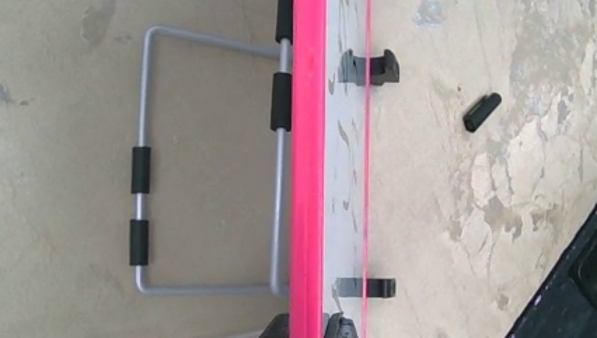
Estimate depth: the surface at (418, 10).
Roughly 46.4 cm.

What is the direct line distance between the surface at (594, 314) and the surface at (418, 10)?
About 32.3 cm apart.

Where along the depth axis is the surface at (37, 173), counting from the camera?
The depth is 32.9 cm.

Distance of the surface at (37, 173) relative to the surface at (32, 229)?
Around 3.0 cm, point to point.

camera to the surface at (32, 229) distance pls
Estimated at 32.5 cm.

